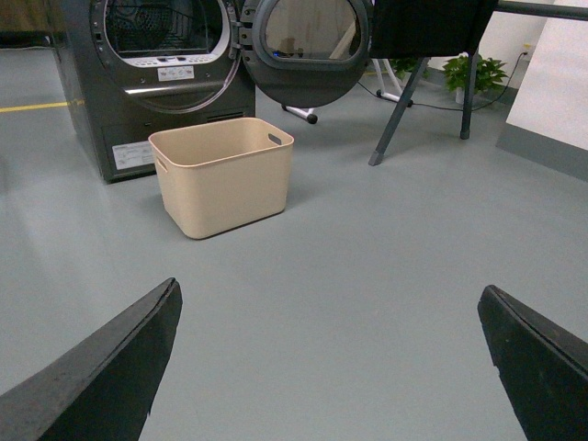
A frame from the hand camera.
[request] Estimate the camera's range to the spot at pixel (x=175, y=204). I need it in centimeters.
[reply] 98.9
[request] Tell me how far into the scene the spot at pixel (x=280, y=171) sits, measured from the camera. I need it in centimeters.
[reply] 105.1
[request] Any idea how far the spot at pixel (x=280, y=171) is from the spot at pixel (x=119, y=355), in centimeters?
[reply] 99.6
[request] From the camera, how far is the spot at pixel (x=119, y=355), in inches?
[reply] 2.8
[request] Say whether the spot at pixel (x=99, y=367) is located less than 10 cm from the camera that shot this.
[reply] yes
